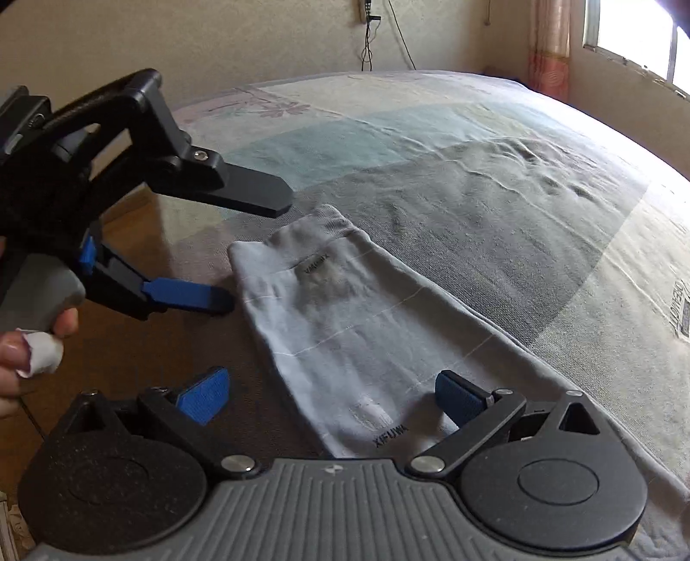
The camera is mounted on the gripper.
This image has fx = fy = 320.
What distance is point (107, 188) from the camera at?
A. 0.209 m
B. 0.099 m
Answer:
B
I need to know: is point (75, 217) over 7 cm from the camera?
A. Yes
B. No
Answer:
A
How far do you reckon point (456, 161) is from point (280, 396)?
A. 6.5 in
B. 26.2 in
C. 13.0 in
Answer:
C
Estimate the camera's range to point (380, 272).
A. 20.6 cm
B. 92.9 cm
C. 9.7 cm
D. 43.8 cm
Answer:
A
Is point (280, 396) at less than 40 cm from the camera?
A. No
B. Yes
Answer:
B
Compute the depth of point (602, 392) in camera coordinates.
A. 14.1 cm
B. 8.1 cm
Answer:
A
